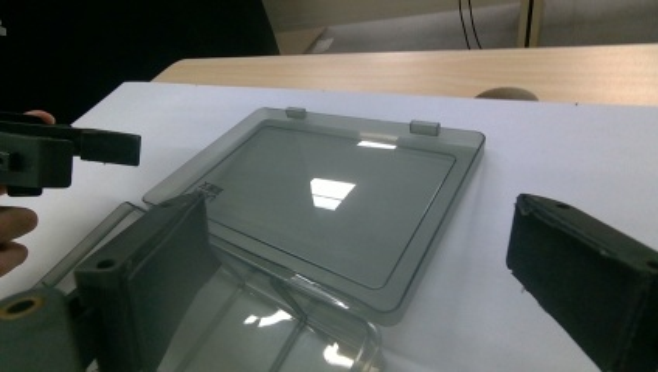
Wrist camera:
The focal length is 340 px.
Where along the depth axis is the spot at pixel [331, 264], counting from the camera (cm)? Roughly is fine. About 19 cm from the camera.
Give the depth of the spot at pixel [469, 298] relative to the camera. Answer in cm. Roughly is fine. Looks like 16 cm.
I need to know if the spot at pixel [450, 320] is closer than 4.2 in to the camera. no
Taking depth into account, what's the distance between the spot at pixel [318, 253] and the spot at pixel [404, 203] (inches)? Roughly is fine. roughly 2 in
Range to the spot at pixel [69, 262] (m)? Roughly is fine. I'd estimate 0.21 m.
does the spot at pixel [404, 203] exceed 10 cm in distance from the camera yes
